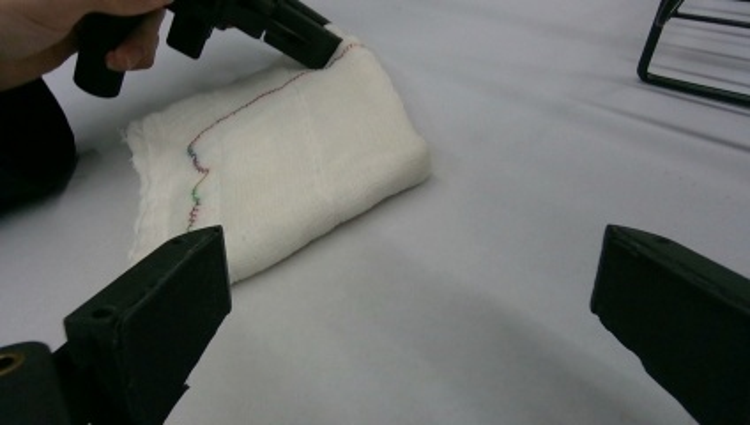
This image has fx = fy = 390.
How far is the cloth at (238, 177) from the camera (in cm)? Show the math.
Real size ≈ 15.0 cm
Edge pixels: (137, 223), (402, 105)
Size in the image = √((402 − 137)² + (223 − 105)²) = 290 px
Distance from the camera = focal length × real size / size in the image = 390 × 15.0 / 290 = 20.2 cm
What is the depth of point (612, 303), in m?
0.084
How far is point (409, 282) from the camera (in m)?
0.149
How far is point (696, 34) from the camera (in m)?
0.195
